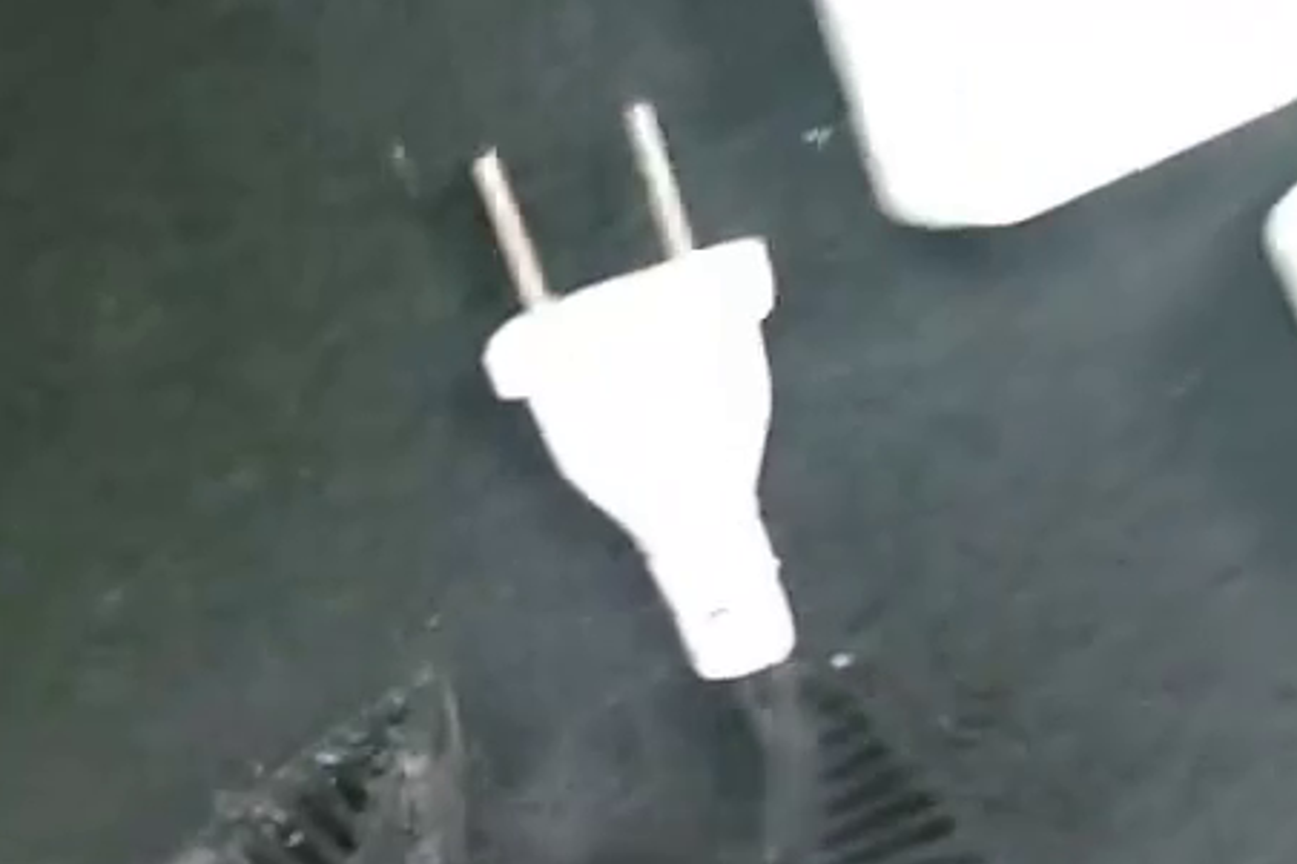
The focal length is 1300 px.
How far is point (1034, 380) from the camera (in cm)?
12.7
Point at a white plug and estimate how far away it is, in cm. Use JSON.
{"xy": [644, 397], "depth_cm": 11.0}
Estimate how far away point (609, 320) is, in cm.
10.9
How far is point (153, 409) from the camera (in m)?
0.117
